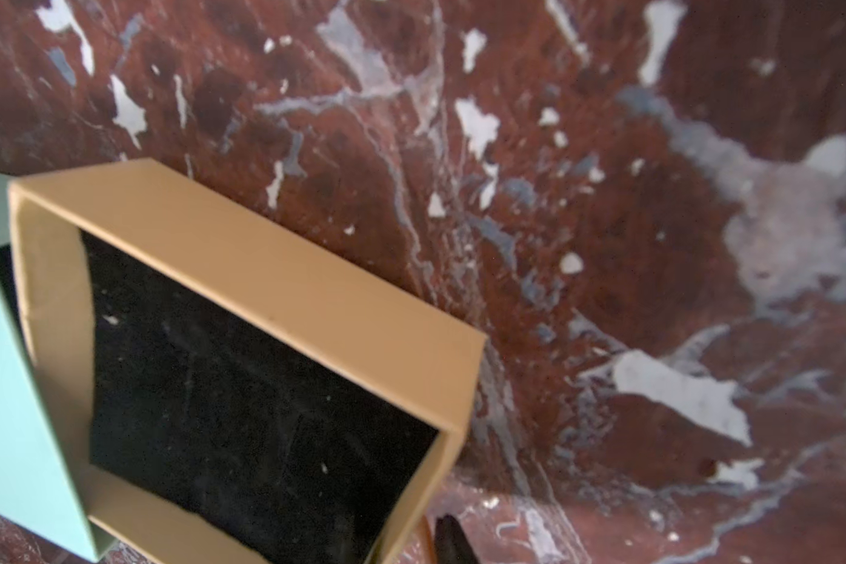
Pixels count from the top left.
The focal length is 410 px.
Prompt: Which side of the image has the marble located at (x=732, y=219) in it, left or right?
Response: Right.

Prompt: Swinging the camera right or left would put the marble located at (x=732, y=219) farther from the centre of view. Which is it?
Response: Left.

